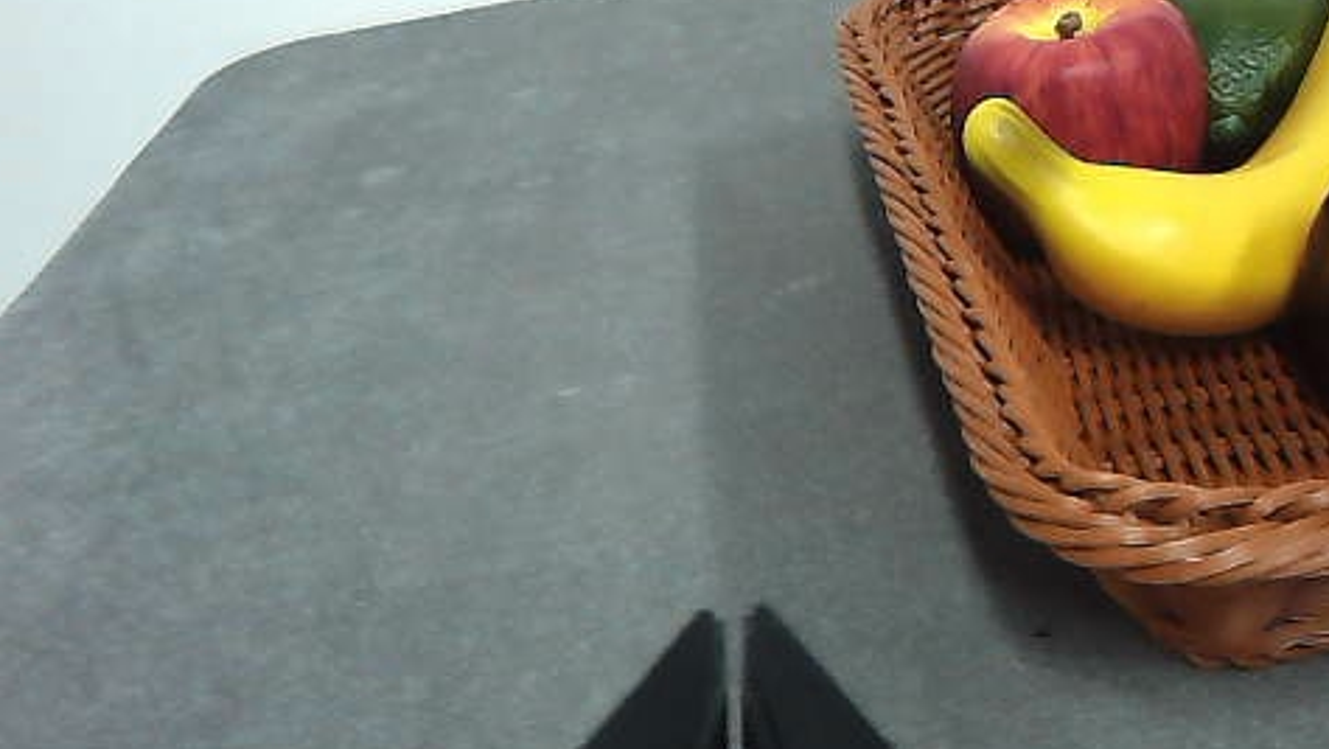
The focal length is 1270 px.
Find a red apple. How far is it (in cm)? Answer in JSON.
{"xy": [1097, 57], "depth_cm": 33.0}
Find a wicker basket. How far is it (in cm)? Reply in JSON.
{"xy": [1215, 537], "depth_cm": 20.2}
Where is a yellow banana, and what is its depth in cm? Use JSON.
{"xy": [1178, 253], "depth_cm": 29.5}
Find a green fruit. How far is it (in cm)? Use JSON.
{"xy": [1254, 9], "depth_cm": 37.1}
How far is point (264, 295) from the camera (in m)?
0.455
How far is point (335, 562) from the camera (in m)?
0.325
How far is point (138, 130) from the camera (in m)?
0.727
